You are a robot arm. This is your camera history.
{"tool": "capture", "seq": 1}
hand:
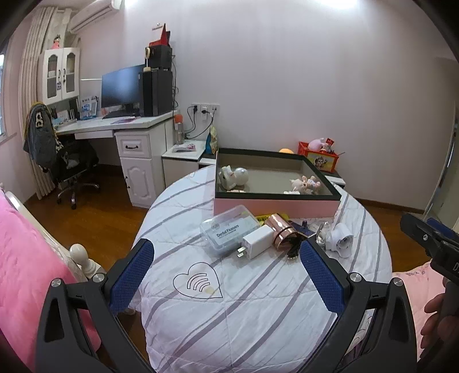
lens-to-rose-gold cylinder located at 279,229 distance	27.5 cm
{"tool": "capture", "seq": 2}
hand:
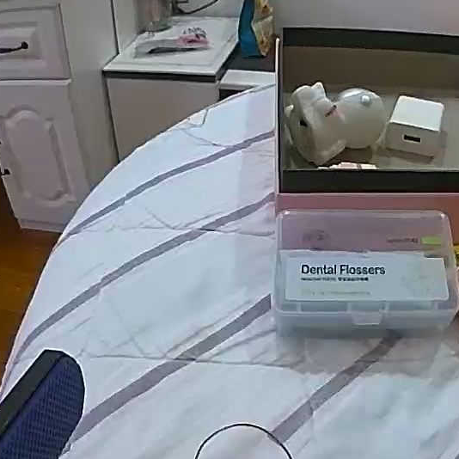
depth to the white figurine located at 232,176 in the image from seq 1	40.1 cm
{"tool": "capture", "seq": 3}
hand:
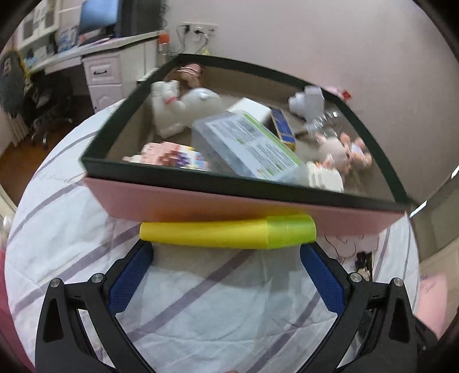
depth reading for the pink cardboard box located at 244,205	9.1 cm
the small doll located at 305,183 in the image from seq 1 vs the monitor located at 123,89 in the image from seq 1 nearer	the small doll
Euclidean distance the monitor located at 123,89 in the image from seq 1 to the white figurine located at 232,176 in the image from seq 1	151.6 cm
